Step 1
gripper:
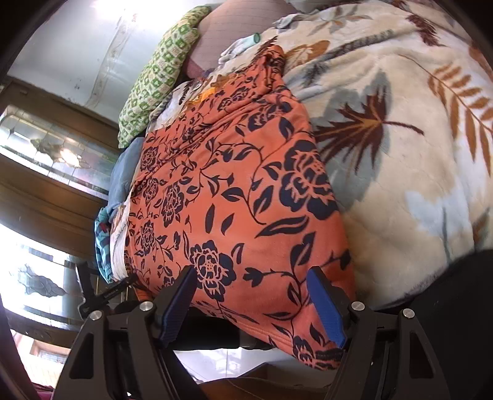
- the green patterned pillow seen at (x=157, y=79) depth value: 532 mm
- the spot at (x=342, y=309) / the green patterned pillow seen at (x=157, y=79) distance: 845 mm
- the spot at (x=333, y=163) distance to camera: 148 mm
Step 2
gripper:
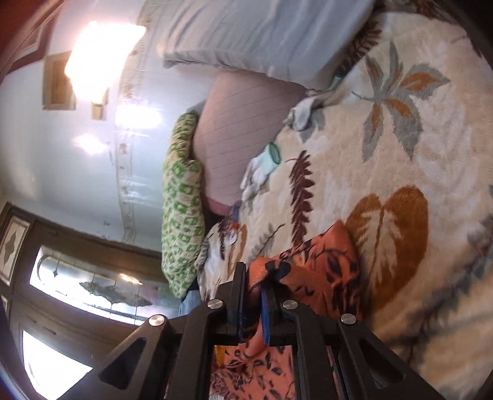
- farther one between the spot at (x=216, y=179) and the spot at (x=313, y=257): the spot at (x=216, y=179)
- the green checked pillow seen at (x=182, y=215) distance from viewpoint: 578 mm
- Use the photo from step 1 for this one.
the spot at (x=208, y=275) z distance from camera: 204 mm
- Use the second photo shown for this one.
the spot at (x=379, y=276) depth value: 151 mm
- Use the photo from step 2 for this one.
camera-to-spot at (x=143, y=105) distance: 604 mm
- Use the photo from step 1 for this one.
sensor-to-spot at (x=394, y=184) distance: 108 mm
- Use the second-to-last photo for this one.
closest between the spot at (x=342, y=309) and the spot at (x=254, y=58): the spot at (x=342, y=309)
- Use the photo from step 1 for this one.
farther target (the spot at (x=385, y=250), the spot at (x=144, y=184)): the spot at (x=144, y=184)
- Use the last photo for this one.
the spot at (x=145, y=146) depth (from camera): 761 mm
